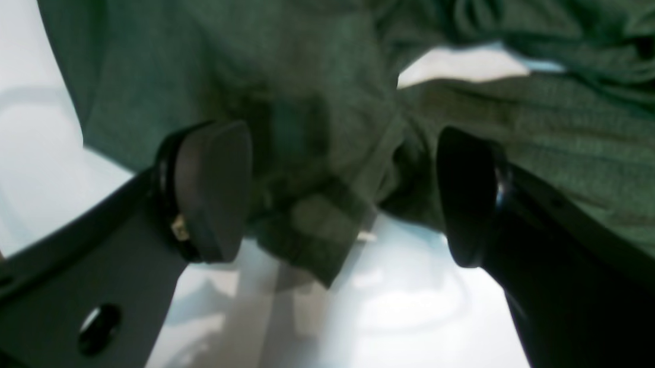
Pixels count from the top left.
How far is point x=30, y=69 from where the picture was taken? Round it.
0.19 m
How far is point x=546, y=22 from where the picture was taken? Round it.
0.14 m
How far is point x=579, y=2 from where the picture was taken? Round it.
0.14 m
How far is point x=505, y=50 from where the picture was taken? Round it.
0.13 m
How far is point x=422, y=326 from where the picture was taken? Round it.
0.18 m
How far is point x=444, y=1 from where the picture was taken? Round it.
0.13 m
